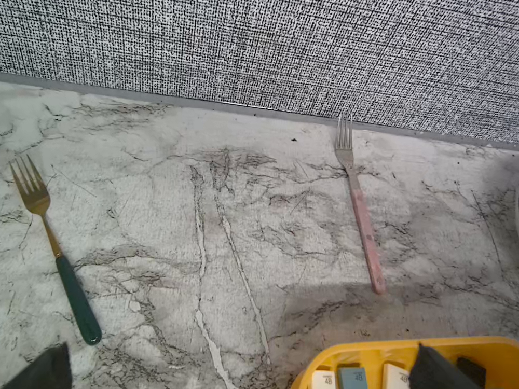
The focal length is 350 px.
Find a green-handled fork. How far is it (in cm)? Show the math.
Pixel: (29, 180)
Edge pixels: (19, 159), (98, 342)
Size in pixels = √((98 − 19)² + (342 − 159)²) = 199 px
Physical size ≈ 19.6 cm
Depth = focal length × physical size / size in pixels = 350 × 19.6 / 199 = 34.5 cm
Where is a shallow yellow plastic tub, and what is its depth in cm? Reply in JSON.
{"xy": [517, 371], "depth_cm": 31.1}
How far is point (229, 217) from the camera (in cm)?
38.2
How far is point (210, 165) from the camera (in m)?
0.41
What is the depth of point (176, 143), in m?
0.42
